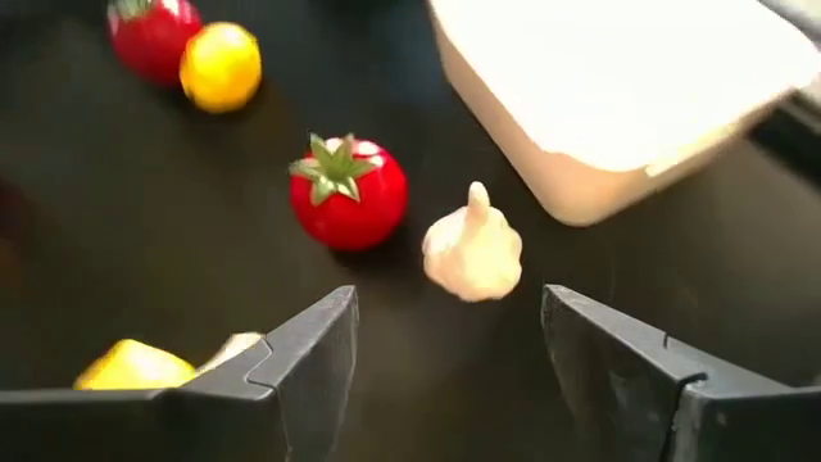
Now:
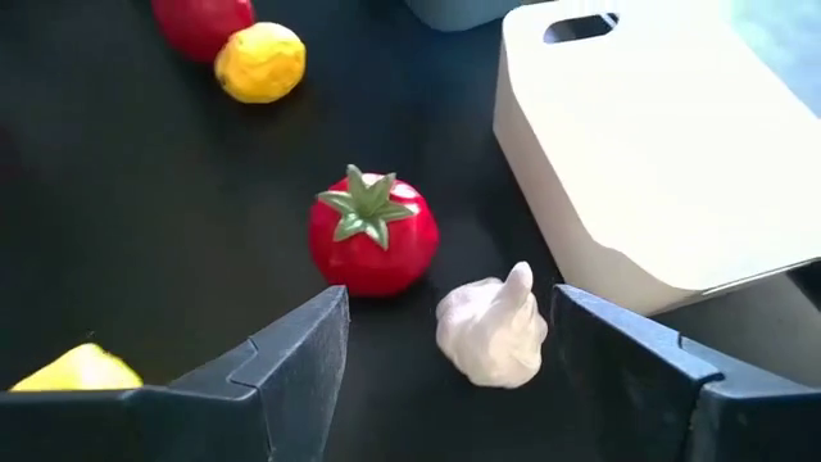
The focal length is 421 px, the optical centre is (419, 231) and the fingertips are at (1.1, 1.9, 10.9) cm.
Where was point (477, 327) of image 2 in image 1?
[455, 251]
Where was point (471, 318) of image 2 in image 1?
[448, 245]
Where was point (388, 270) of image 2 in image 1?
[367, 221]
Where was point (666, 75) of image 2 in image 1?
out of view
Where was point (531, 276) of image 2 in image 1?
[485, 192]
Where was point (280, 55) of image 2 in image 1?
[235, 57]
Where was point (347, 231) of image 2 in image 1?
[322, 194]
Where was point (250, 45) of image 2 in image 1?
[205, 50]
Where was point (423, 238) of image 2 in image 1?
[392, 185]
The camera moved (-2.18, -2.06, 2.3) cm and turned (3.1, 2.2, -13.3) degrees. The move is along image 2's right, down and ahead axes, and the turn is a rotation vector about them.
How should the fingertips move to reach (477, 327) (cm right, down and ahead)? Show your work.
Match in image 1: (455, 251)
Lens distortion: small
Corrected for the turn = (455, 251) rotated by (-3.1, -2.2, 13.3) degrees = (431, 280)
Disparity in y = 280 - 327 = -47 px
Pixels from centre = 280 - 231 = 49 px
Depth = (focal length * move down - pixels from centre * move ahead) / disparity = (421 * (-2.06) - 49 * 2.3) / (-47) = (-867.26 - 112.7) / (-47) = -979.96 / (-47) = 20.9 cm
Right of the camera = (x - centre x) * depth / focal length = (477 - 419) * 20.9 / 421 = 2.9 cm
Down from the camera = (y - centre y) * depth / focal length = (327 - 231) * 20.9 / 421 = 4.8 cm
Offset = (right, down, depth) - fingertips = (2.9, 4.8, 20.9) - (1.1, 1.9, 10.9) = (1.8, 2.9, 10.0) cm
Would closing now pinch that exact spot? no
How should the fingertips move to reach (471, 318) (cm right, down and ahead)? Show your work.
Match in image 1: (448, 245)
Lens distortion: small
Corrected for the turn = (448, 245) rotated by (-3.1, -2.2, 13.3) degrees = (425, 272)
Disparity in x = 425 - 471 = -46 px
Pixels from centre = 425 - 419 = 6 px
Depth = (focal length * move right - pixels from centre * move ahead) / disparity = (421 * (-2.18) - 6 * 2.3) / (-46) = (-917.78 - 13.8) / (-46) = -931.58 / (-46) = 20.3 cm
Right of the camera = (x - centre x) * depth / focal length = (471 - 419) * 20.3 / 421 = 2.5 cm
Down from the camera = (y - centre y) * depth / focal length = (318 - 231) * 20.3 / 421 = 4.2 cm
Offset = (right, down, depth) - fingertips = (2.5, 4.2, 20.3) - (1.1, 1.9, 10.9) = (1.4, 2.3, 9.4) cm
Would closing now pinch that exact spot? no
